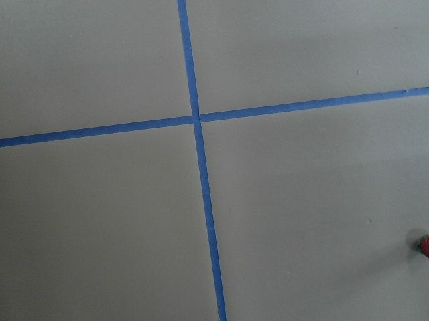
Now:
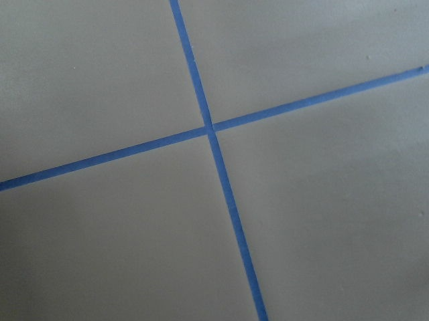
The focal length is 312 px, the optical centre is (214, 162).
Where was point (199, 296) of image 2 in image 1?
[166, 263]
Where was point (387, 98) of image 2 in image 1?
[366, 115]
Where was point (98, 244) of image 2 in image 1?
[82, 209]
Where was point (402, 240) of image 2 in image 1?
[346, 241]
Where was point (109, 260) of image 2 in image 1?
[91, 223]
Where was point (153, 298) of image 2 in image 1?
[127, 260]
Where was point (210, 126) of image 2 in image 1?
[197, 116]
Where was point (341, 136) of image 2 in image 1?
[315, 144]
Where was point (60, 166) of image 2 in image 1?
[51, 133]
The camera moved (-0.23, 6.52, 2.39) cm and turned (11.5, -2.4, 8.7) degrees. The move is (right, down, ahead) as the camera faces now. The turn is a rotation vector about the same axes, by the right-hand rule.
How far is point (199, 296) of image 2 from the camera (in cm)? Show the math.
In image 1: (166, 263)
Lens distortion: small
Without the rotation = (166, 263) rotated by (-11.5, 2.4, -8.7) degrees = (198, 343)
Disparity in y = 343 - 296 = 47 px
Pixels from centre = 343 - 162 = 181 px
Depth = (focal length * move down - pixels from centre * move ahead) / disparity = (312 * 6.52 - 181 * 2.39) / 47 = (2034.24 - 432.59) / 47 = 1601.65 / 47 = 34.1 cm
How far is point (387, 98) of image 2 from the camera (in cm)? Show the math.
In image 1: (366, 115)
Lens distortion: small
Without the rotation = (366, 115) rotated by (-11.5, 2.4, -8.7) degrees = (375, 154)
Disparity in y = 154 - 98 = 56 px
Pixels from centre = 154 - 162 = -8 px
Depth = (focal length * move down - pixels from centre * move ahead) / disparity = (312 * 6.52 - (-8) * 2.39) / 56 = (2034.24 - (-19.12)) / 56 = 2053.36 / 56 = 36.7 cm
